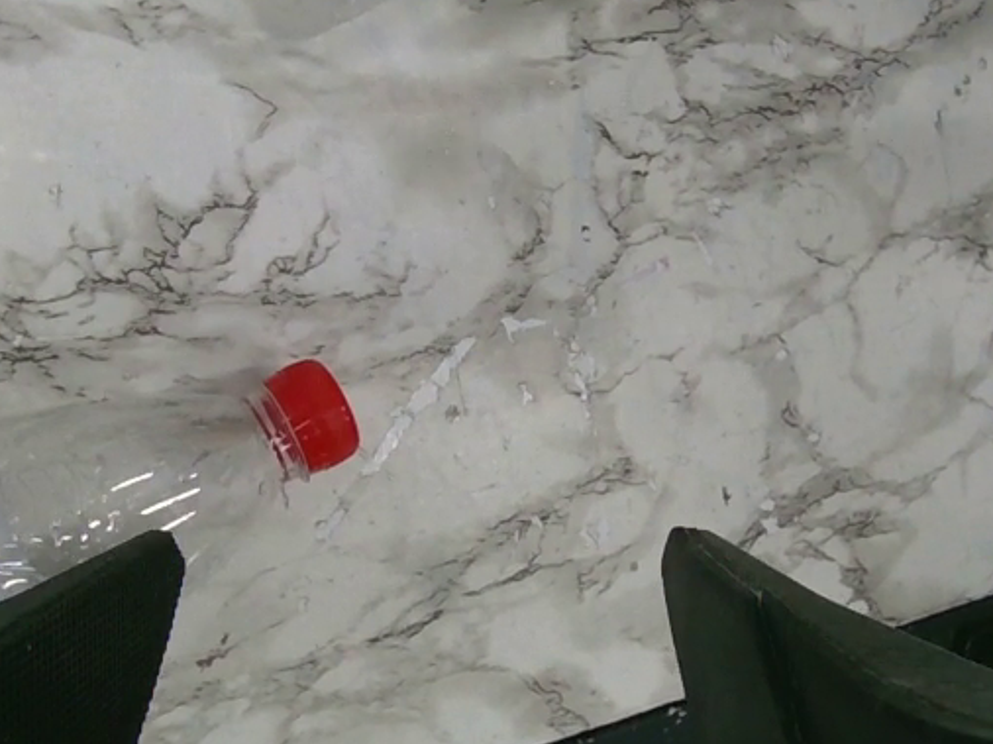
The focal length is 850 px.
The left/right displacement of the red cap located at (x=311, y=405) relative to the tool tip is 1.3 inches to the left.
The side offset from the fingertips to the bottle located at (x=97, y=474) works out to 3.7 inches to the left.
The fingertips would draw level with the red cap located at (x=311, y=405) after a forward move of 3.1 inches.
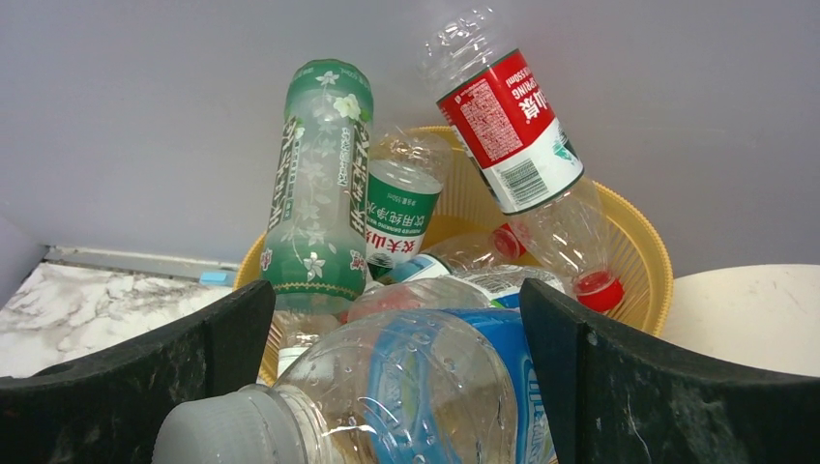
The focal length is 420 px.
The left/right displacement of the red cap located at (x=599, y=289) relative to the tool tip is 5.6 inches to the right.
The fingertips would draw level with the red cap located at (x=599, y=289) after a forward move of 3.2 inches.
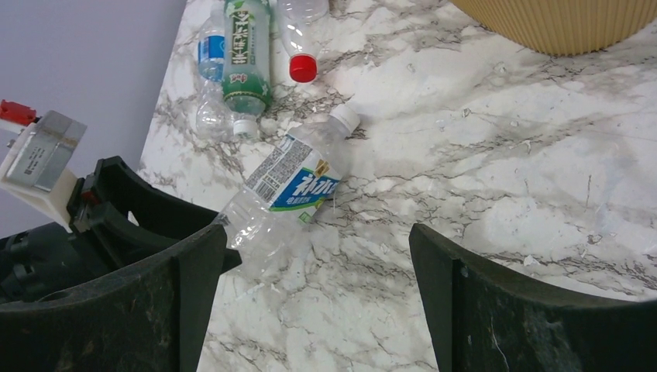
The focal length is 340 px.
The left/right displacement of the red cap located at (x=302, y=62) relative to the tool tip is 0.9 inches to the left.
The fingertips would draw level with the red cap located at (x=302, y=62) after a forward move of 10.6 inches.
